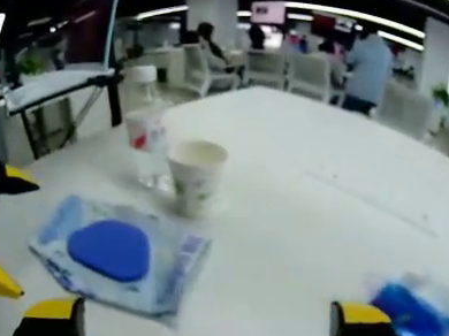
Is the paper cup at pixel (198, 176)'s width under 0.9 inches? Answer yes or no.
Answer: no
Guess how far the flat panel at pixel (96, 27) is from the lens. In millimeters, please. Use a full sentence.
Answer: In this image, the depth of the flat panel at pixel (96, 27) is roughly 463 millimeters.
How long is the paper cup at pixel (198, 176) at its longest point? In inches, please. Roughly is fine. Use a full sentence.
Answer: The overall length of the paper cup at pixel (198, 176) works out to 4 inches.
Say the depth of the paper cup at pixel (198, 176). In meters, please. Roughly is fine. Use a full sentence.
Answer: In camera coordinates, the paper cup at pixel (198, 176) has a depth of 0.27 meters.
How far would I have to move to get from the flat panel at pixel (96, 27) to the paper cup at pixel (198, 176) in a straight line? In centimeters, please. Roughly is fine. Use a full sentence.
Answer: Going straight from the flat panel at pixel (96, 27) to the paper cup at pixel (198, 176) covers 51 centimeters.
